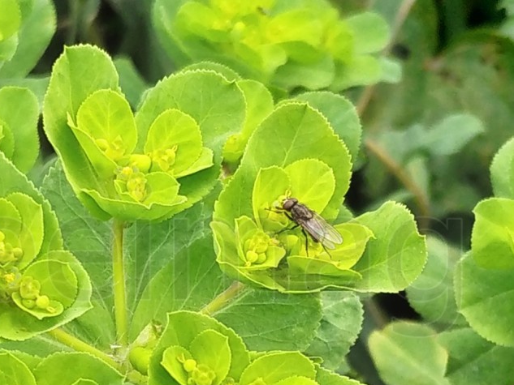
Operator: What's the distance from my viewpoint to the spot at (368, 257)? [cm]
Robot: It's 11.5 cm away.
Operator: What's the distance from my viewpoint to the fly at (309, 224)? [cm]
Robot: It's 11.4 cm away.
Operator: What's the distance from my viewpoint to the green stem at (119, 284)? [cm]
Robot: It's 12.1 cm away.
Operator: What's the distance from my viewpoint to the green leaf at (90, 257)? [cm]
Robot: It's 12.8 cm away.
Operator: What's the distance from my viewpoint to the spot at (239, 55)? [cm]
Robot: It's 15.6 cm away.
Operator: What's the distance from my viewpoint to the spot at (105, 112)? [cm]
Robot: It's 11.6 cm away.
